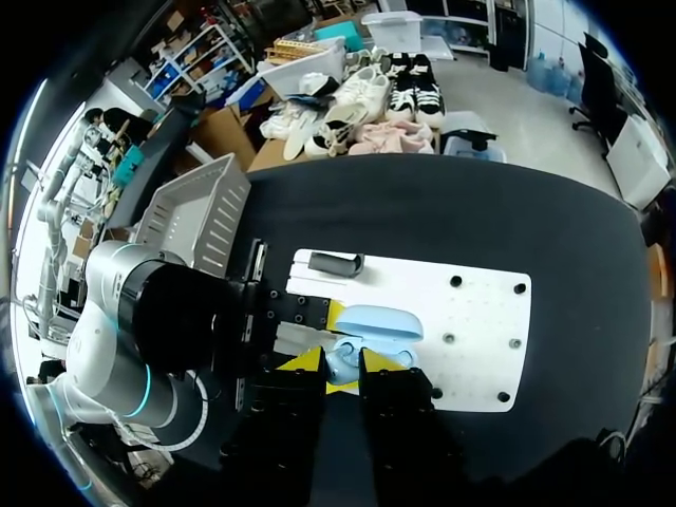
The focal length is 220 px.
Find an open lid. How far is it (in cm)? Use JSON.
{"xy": [379, 322], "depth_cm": 10.9}
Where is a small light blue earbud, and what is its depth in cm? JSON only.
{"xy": [343, 370], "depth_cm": 10.0}
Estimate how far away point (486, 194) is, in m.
0.243
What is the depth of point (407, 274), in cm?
23.9
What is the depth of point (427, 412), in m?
0.063
